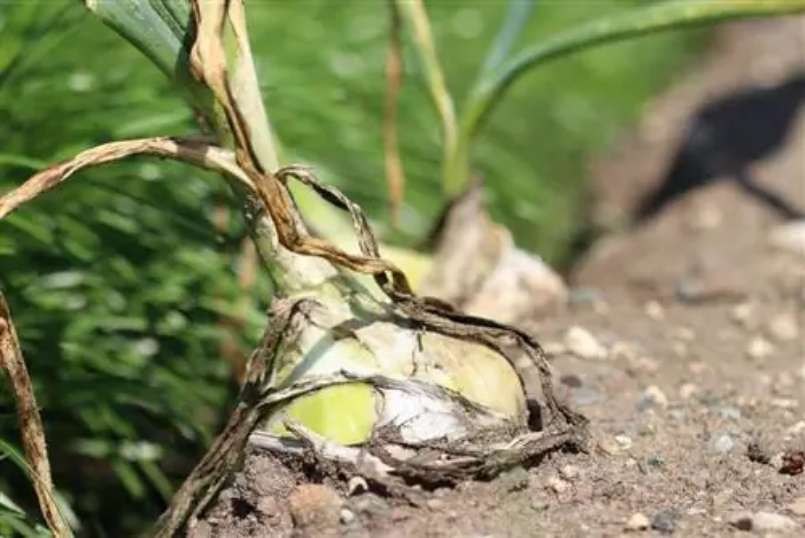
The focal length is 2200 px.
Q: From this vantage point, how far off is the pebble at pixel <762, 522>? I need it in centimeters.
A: Somewhere near 60 centimeters.
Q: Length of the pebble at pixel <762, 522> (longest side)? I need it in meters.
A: It comes to about 0.02 meters.
